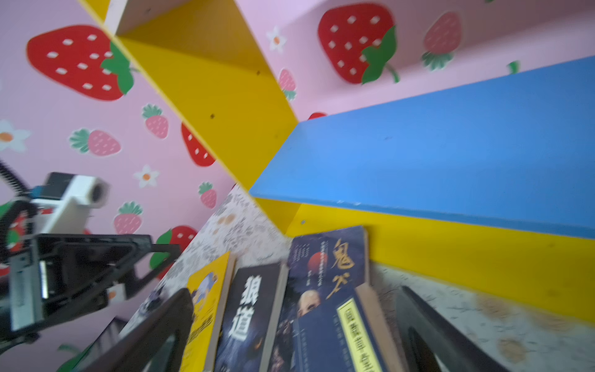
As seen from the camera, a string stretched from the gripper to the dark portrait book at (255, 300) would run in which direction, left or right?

Left.

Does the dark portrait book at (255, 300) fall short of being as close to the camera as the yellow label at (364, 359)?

Yes.

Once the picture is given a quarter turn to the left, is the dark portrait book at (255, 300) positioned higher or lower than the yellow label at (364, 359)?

Lower.

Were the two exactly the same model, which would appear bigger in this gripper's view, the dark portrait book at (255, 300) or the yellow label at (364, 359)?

The yellow label.

